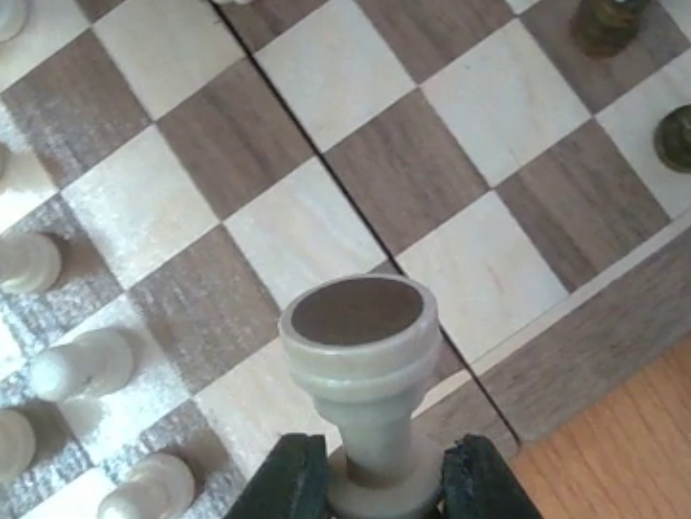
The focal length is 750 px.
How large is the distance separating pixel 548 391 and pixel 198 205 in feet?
0.310

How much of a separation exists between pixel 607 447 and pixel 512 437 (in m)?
0.038

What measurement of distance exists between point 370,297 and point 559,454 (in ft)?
0.441

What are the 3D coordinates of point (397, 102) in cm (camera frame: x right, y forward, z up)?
(1.3, 18.0, 3.8)

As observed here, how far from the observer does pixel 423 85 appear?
7.05 inches

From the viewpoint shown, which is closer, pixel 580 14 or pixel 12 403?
pixel 580 14

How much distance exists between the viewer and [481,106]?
0.177 meters

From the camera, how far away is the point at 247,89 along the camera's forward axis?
18.4 centimetres

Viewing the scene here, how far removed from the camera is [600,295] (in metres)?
0.173

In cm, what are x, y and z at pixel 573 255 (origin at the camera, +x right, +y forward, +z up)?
(5.3, 17.4, 0.1)

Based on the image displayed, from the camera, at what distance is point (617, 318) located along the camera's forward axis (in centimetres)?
17.3

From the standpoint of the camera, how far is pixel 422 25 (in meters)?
0.180

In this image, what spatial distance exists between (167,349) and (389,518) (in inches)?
4.45

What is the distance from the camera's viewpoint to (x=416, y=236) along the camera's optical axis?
0.179 meters

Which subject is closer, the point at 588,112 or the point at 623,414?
the point at 588,112

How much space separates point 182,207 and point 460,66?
76mm

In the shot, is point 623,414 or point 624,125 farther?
point 623,414

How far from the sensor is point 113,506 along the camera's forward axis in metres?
0.159

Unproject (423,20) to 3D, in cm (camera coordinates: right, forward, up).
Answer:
(1.9, 18.0, 5.9)

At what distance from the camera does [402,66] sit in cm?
18.0
